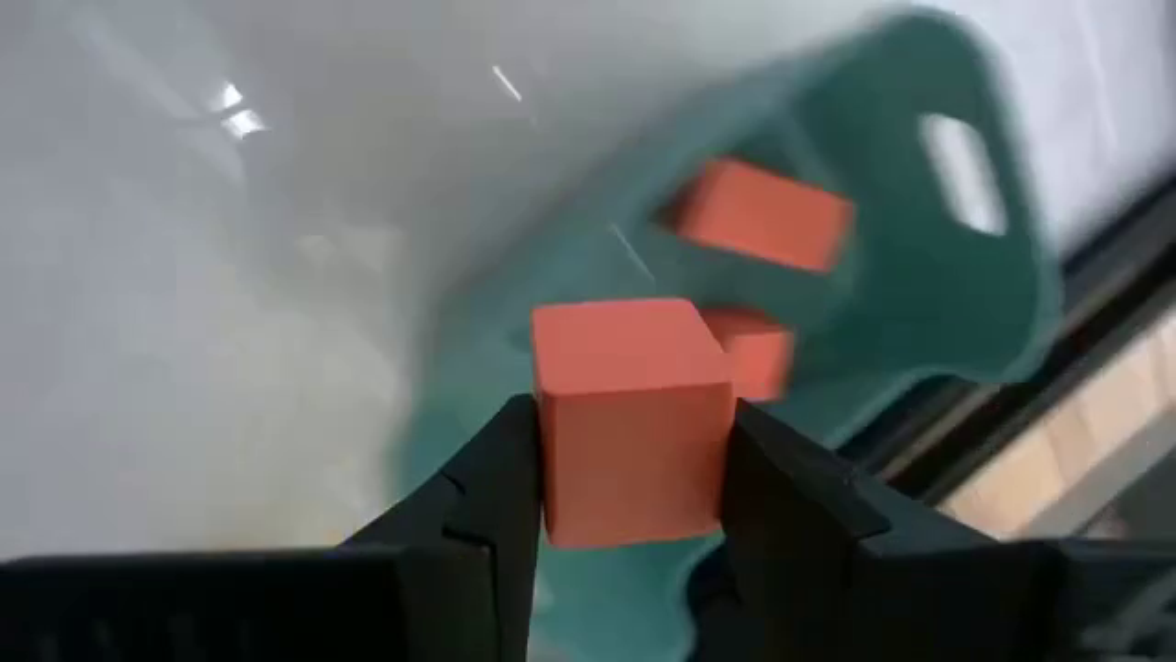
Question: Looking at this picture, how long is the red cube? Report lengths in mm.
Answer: approximately 42 mm

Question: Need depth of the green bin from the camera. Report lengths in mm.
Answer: approximately 221 mm

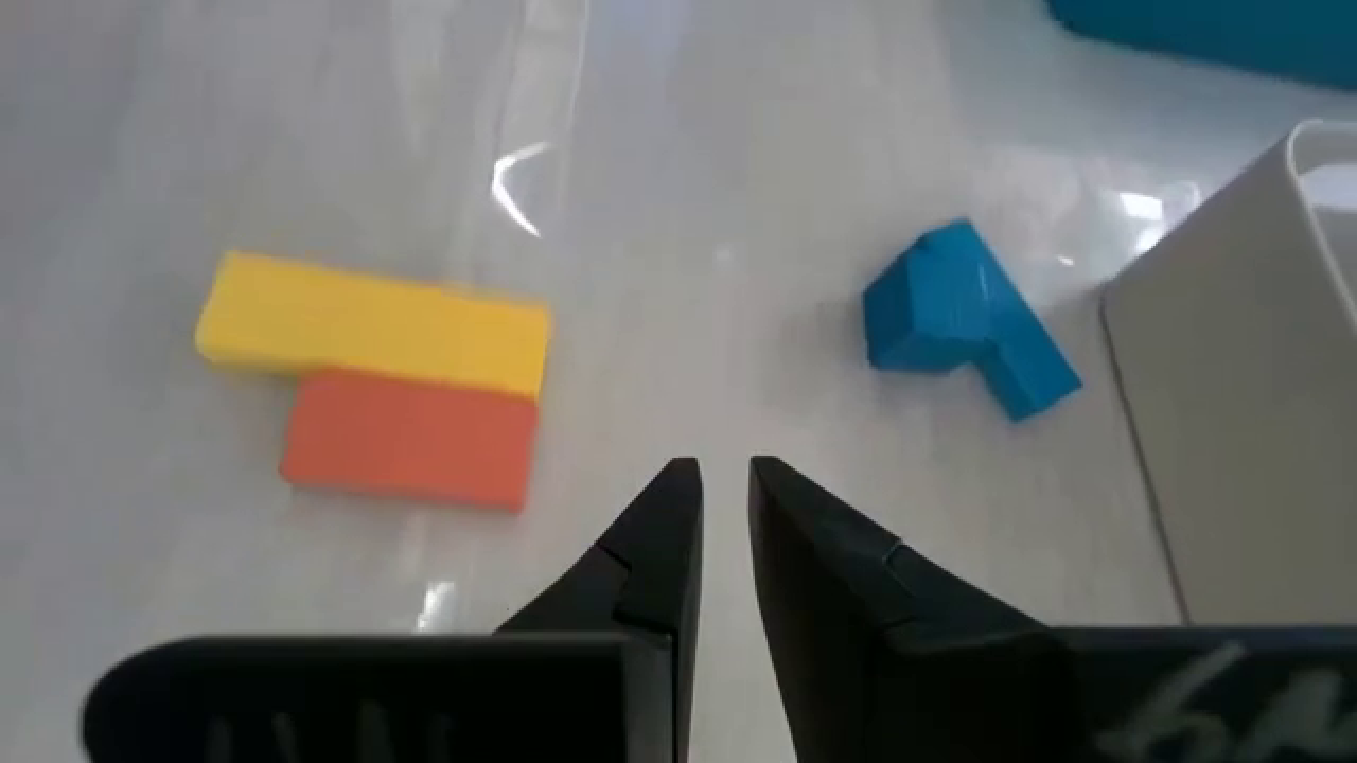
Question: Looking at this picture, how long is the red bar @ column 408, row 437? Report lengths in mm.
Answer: approximately 60 mm

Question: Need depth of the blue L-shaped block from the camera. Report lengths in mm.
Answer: approximately 218 mm

